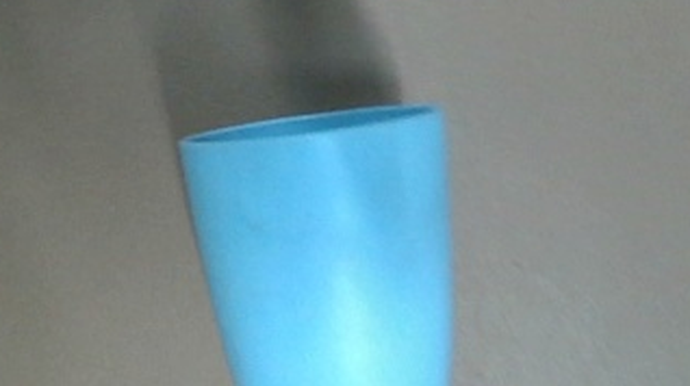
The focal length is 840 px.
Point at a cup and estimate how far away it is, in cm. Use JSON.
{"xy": [317, 209], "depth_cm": 20.9}
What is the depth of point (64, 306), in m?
0.271
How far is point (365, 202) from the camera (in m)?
0.212
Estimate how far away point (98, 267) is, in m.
0.272
